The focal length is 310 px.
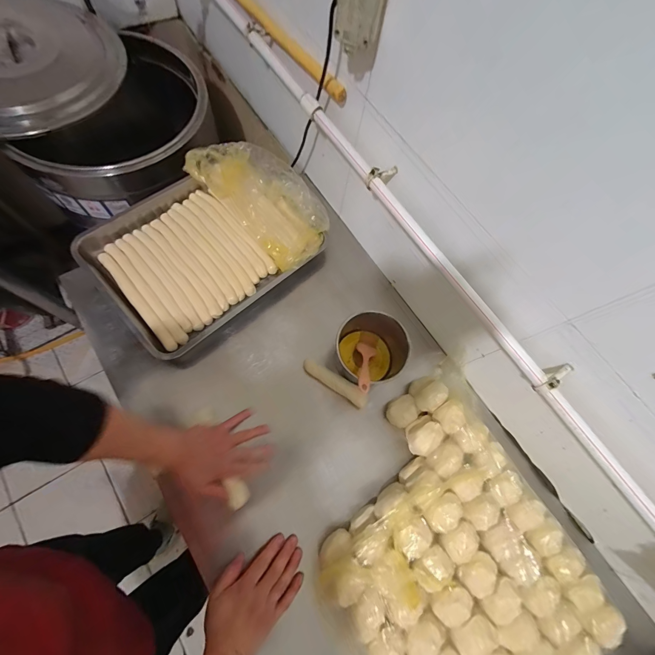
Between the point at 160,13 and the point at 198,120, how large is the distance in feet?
1.73

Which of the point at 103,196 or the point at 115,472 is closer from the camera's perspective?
the point at 103,196

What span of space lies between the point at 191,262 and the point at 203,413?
0.34m

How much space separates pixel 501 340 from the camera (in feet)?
1.41

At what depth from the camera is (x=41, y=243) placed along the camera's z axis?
140.6cm

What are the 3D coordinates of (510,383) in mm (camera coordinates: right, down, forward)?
(328, 99, 550)

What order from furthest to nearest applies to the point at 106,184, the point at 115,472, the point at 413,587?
the point at 115,472, the point at 106,184, the point at 413,587

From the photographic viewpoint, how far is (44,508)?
44.61 inches

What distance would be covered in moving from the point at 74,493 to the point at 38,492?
11.9 centimetres

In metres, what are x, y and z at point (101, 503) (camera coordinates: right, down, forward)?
(-0.877, 0.684, 1.193)

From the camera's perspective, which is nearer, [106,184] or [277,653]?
[106,184]

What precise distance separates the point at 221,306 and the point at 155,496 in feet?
3.53

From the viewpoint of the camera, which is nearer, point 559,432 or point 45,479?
point 559,432

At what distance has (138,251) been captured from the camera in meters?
0.69

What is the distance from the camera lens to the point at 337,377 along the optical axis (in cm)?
60.6

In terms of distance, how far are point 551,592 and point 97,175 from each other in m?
1.16

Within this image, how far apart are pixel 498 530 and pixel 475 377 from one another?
254 mm

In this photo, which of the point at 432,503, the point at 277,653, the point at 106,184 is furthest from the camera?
the point at 277,653

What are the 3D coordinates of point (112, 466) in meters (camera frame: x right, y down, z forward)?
(-0.849, 0.550, 1.217)

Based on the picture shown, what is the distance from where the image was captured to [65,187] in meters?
0.72

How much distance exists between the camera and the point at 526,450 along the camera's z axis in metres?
0.59

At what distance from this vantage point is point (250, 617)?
0.46 m
